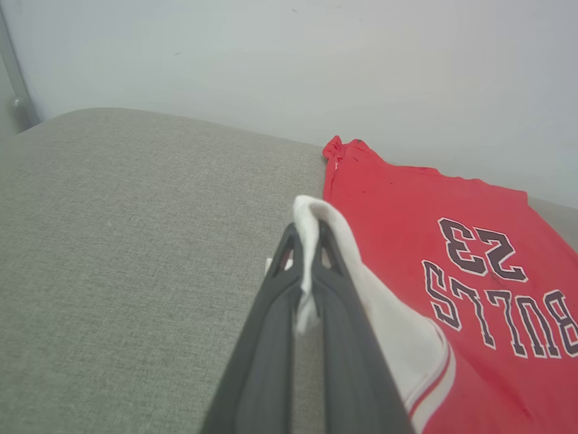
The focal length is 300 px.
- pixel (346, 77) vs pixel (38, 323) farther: pixel (346, 77)
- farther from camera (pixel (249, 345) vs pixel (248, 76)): pixel (248, 76)
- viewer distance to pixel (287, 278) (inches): 3.0
